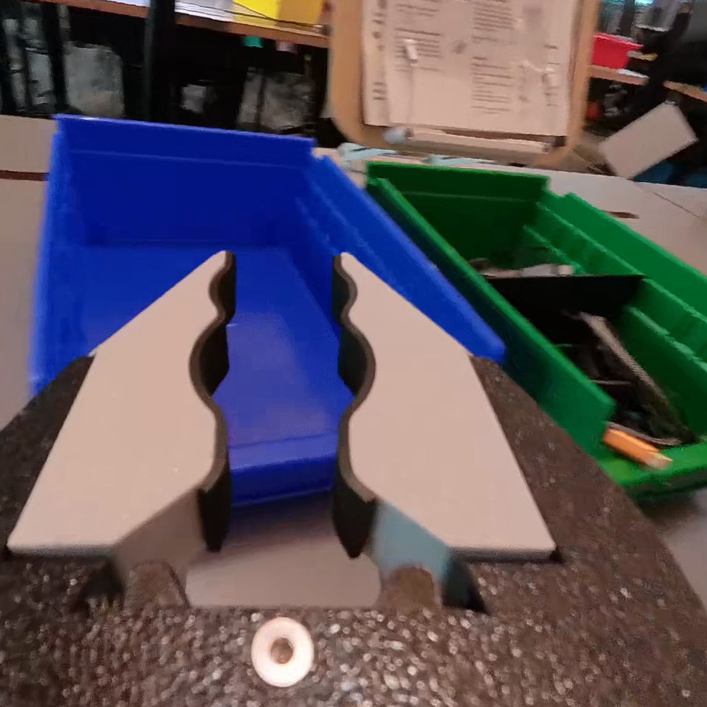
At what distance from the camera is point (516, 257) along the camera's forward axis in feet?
1.809

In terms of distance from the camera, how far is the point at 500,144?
56.1cm

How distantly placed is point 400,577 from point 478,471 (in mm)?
22

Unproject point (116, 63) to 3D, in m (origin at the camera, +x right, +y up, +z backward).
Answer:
(-1.576, 1.924, -2.922)

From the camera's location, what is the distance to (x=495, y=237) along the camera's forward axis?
1.742 ft

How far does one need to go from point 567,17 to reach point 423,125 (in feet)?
0.796

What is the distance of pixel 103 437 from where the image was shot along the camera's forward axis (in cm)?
7.5

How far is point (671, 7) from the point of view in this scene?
434.1cm

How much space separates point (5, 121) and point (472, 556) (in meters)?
0.694

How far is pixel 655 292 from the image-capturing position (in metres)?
0.436

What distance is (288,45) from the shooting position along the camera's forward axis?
5.390 feet

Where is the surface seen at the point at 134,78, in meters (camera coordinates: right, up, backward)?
(-0.861, 1.075, -1.735)

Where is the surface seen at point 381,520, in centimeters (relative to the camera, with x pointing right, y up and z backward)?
(0.3, -2.3, -7.3)

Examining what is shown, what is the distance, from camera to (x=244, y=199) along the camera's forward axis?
0.430m

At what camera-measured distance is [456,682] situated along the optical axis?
53 mm
